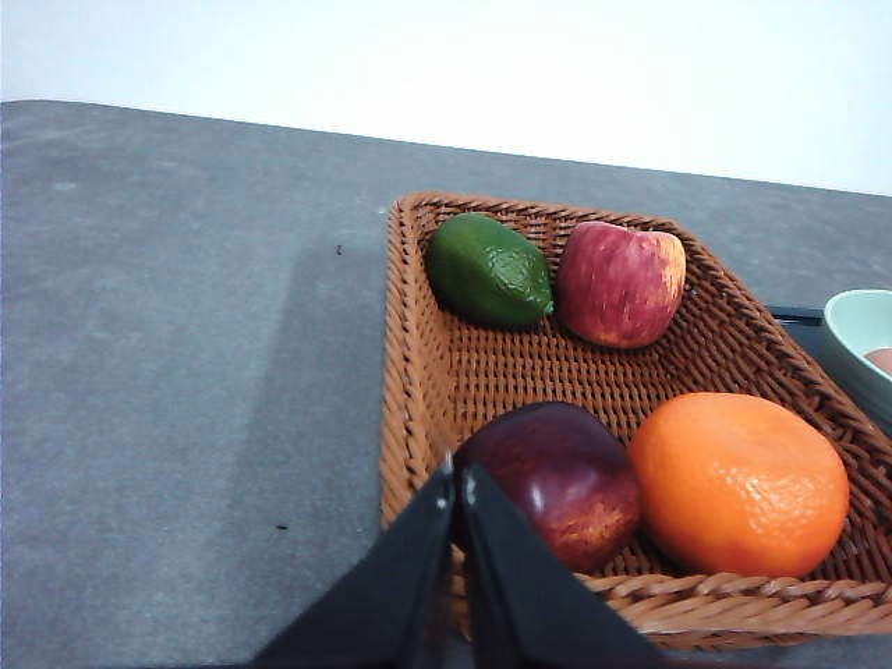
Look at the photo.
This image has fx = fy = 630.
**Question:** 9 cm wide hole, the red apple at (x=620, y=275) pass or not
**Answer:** Yes.

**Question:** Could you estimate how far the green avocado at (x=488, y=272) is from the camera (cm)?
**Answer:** Around 35.0 cm.

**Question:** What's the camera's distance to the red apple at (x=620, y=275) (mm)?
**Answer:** Around 337 mm.

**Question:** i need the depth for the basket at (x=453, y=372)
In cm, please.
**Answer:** Around 33.7 cm.

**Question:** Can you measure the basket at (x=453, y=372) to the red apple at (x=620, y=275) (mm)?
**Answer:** Around 103 mm.

